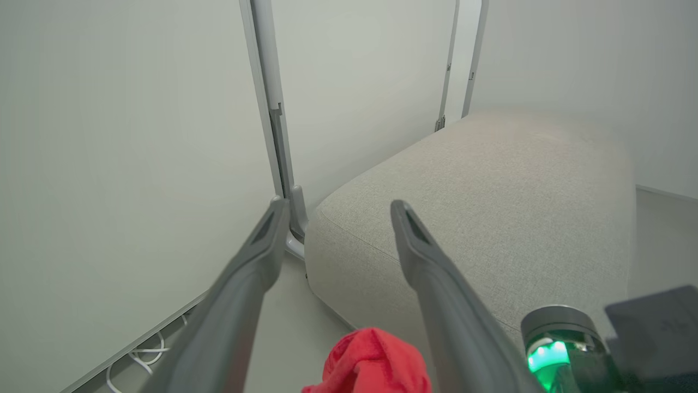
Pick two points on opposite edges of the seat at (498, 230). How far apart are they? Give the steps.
Physical size ≈ 69.6 cm
Edge pixels: (305, 257), (636, 211)
Apparent size = √((636 - 305)² + (257 - 211)²) = 334 px
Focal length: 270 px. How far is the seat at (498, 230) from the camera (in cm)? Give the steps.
Depth = focal length · physical size / apparent size = 270 · 69.6 / 334 = 56.3 cm
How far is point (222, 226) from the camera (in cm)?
68.9
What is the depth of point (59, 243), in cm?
44.0
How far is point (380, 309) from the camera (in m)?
0.462
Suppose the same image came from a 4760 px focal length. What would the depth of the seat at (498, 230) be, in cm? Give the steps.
Depth = focal length · physical size / apparent size = 4760 · 69.6 / 334 = 991.9 cm
